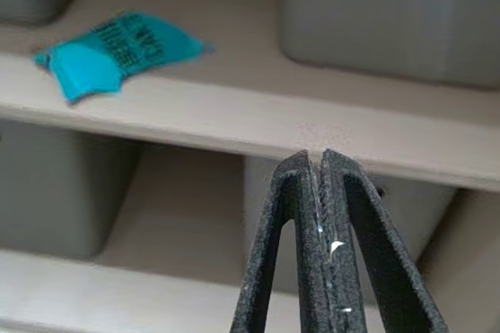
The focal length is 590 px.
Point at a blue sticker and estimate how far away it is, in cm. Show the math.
Position in the image: (133, 42)
Edge pixels: (56, 79), (177, 28)
Apparent size = sqrt((177 - 56)**2 + (79 - 28)**2) = 131 px
Physical size ~ 12.4 cm
Distance from the camera = focal length * physical size / apparent size = 590 * 12.4 / 131 = 55.8 cm
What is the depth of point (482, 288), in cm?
60.6
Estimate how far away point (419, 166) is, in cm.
49.9
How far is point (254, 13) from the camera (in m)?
0.61
